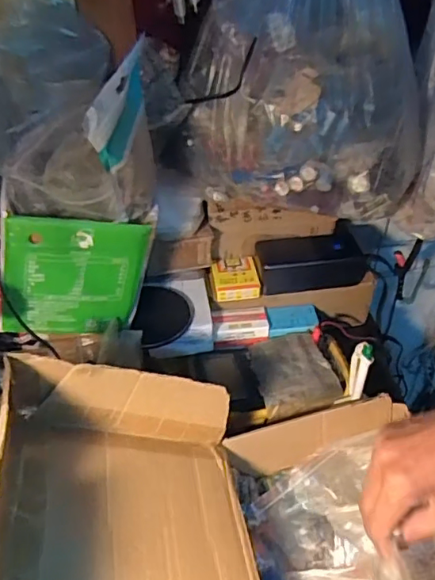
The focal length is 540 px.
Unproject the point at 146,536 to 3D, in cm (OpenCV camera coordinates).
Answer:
(-5.2, 18.5, 41.1)

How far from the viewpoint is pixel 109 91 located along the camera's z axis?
1.395 feet

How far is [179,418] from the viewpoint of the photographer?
1.592 feet

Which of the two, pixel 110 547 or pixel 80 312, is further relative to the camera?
pixel 80 312

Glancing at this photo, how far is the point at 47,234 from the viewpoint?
0.484 meters

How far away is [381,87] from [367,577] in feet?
1.379

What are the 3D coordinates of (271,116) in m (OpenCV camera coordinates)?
(0.049, -0.153, 0.480)

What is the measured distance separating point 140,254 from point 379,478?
29.0 cm

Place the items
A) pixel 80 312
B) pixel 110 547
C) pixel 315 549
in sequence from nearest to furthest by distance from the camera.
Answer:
pixel 110 547 → pixel 315 549 → pixel 80 312

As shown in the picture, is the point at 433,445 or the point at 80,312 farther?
the point at 80,312

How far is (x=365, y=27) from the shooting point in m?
0.461

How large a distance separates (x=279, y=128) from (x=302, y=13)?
9.8 centimetres

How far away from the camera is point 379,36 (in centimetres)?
46.1

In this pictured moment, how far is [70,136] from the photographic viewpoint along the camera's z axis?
48.1cm

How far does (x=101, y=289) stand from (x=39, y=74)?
7.95 inches

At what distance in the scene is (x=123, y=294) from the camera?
21.67 inches

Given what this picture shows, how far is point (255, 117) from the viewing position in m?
0.488

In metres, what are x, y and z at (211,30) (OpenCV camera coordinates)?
(-0.004, -0.240, 0.510)

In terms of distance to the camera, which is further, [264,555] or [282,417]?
[282,417]

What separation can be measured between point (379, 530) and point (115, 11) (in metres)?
0.549

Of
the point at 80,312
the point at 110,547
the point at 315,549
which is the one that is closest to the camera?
the point at 110,547

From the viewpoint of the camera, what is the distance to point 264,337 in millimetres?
655

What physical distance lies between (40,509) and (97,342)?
209 millimetres
